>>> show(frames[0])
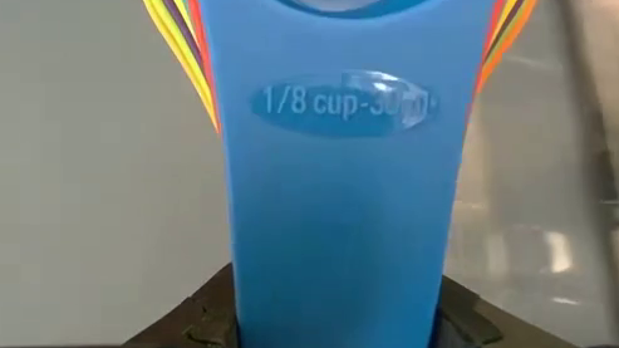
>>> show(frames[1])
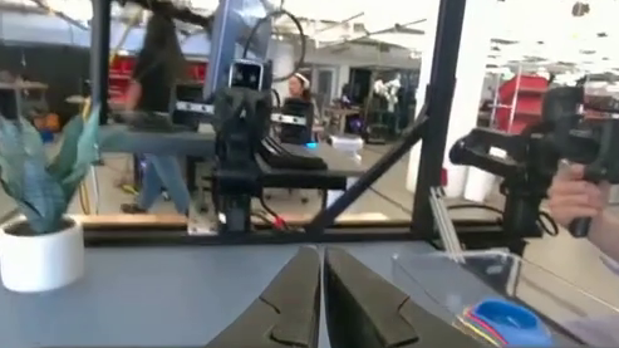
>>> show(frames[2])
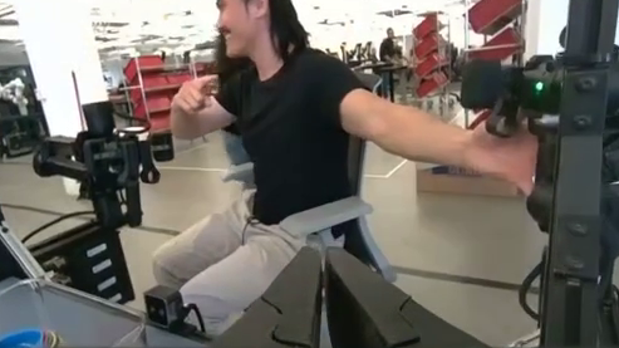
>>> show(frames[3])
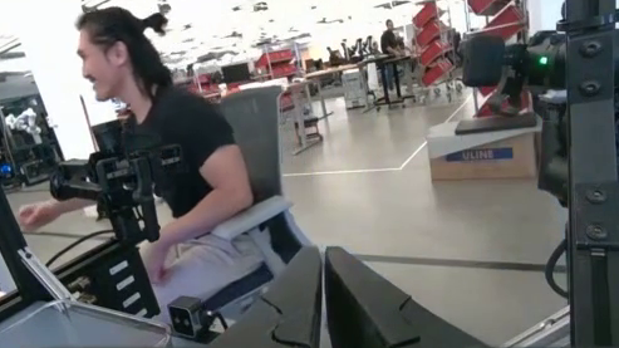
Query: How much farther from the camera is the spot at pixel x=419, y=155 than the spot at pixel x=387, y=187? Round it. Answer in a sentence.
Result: The depth gap between the spot at pixel x=387, y=187 and the farther spot at pixel x=419, y=155 is 0.70m.
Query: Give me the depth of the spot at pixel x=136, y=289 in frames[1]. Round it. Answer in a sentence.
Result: The range from the camera to the spot at pixel x=136, y=289 in frames[1] is 0.51m.
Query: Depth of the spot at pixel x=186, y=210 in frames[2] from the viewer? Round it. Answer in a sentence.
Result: Measured from the camera, the spot at pixel x=186, y=210 in frames[2] is 3.16m away.
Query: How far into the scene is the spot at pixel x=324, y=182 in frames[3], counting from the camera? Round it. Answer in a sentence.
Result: Measured from the camera, the spot at pixel x=324, y=182 in frames[3] is 4.05m away.
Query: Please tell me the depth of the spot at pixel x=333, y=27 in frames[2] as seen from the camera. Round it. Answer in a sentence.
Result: The range from the camera to the spot at pixel x=333, y=27 in frames[2] is 4.51m.
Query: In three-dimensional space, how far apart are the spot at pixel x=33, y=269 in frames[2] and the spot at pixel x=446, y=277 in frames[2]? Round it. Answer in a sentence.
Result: The distance of the spot at pixel x=33, y=269 in frames[2] from the spot at pixel x=446, y=277 in frames[2] is about 2.03m.
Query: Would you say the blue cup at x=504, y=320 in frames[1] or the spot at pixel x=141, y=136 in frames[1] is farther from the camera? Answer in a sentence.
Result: Comparing the spot at pixel x=141, y=136 in frames[1] and the blue cup at x=504, y=320 in frames[1], the more distant object is the spot at pixel x=141, y=136 in frames[1].
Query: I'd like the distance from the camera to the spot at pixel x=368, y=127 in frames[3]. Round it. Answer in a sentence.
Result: The estimated depth of the spot at pixel x=368, y=127 in frames[3] from the camera is 5.59m.
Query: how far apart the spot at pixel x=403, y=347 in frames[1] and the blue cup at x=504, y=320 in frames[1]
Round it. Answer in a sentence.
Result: The spot at pixel x=403, y=347 in frames[1] and the blue cup at x=504, y=320 in frames[1] sit about 0.38m from each other.
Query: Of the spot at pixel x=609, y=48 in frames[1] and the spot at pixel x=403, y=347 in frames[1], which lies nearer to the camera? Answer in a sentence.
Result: Depth-wise, of the spot at pixel x=609, y=48 in frames[1] and the spot at pixel x=403, y=347 in frames[1], the nearer is the spot at pixel x=403, y=347 in frames[1].
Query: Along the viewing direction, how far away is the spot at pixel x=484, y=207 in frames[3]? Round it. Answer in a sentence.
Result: The picture puts the spot at pixel x=484, y=207 in frames[3] at a depth of 2.83m.
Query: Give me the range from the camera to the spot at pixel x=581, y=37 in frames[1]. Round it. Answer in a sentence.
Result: The camera is separated from the spot at pixel x=581, y=37 in frames[1] by 4.38m.
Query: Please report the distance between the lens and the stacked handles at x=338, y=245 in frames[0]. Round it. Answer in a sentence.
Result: The stacked handles at x=338, y=245 in frames[0] sits 0.07m from the camera.
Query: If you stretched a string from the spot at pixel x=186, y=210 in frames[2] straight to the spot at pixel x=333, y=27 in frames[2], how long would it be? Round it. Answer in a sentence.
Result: Going straight from the spot at pixel x=186, y=210 in frames[2] to the spot at pixel x=333, y=27 in frames[2] covers 2.62m.
